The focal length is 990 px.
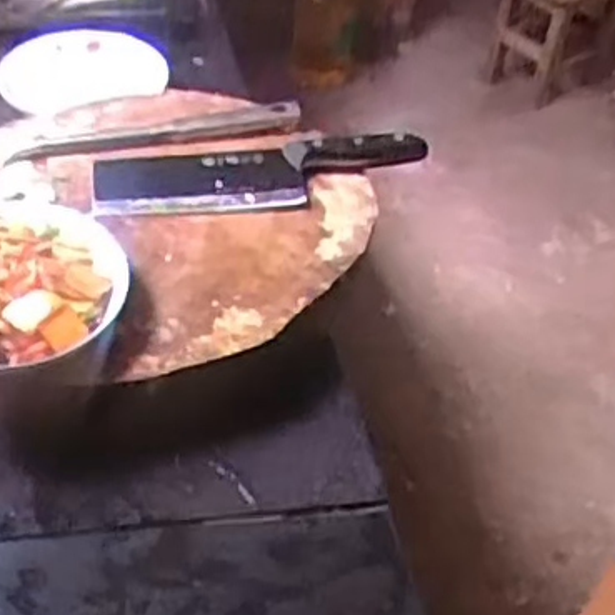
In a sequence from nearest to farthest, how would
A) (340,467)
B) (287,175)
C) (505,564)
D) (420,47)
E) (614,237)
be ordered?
(340,467)
(287,175)
(505,564)
(614,237)
(420,47)

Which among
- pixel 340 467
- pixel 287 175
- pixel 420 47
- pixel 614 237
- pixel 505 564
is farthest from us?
pixel 420 47

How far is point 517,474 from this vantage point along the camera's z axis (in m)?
1.792

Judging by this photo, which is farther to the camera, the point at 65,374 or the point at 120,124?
the point at 120,124

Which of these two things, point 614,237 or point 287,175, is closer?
point 287,175

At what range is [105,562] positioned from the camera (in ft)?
2.231

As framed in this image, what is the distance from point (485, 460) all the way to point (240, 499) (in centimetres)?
114.6

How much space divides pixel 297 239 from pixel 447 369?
3.550ft

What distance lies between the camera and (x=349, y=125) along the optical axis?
8.246 feet

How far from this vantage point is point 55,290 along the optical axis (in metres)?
0.707

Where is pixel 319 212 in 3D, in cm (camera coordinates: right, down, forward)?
(0.8, -8.0, 88.4)

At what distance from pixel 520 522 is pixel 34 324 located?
122.5cm

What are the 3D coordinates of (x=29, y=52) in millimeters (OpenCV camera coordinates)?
(-311, -283, 1130)

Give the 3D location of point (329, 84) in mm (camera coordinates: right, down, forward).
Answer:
(42, -500, 2384)

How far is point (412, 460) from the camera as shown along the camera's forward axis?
1.774 metres

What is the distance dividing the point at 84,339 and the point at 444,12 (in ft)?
7.042

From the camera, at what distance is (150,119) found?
943 mm

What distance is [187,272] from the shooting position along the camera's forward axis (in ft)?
2.665

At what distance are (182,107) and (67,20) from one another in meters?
0.320

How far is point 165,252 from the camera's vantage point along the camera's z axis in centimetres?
82.2

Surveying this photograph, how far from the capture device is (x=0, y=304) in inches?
27.99

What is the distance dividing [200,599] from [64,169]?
42.1cm

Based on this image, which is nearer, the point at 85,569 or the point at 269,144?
the point at 85,569
